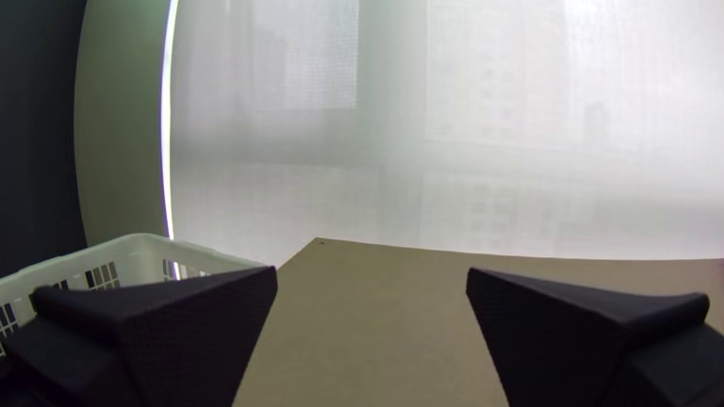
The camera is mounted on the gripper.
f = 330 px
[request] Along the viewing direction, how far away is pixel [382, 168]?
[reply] about 60.8 centimetres
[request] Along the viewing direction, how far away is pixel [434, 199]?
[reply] about 60.0 centimetres
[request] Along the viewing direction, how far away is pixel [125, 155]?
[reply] about 74.0 centimetres
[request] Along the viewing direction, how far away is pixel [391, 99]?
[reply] about 57.6 centimetres
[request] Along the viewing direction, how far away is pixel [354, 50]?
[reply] about 56.6 centimetres
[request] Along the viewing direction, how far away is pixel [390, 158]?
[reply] about 60.1 centimetres
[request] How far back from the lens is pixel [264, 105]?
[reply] about 62.8 centimetres
